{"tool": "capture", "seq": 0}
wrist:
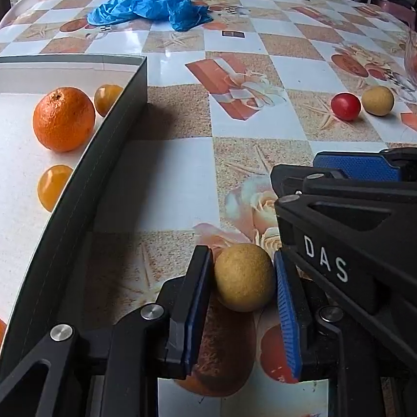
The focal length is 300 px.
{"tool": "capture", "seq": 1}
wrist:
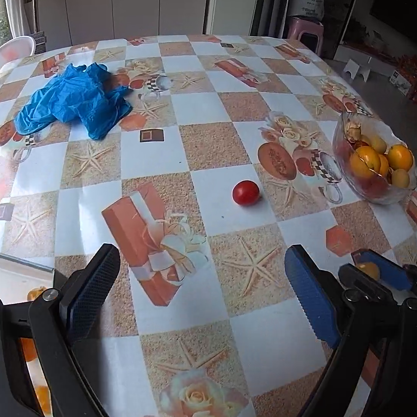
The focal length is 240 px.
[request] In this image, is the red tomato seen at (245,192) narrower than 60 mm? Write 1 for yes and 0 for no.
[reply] 1
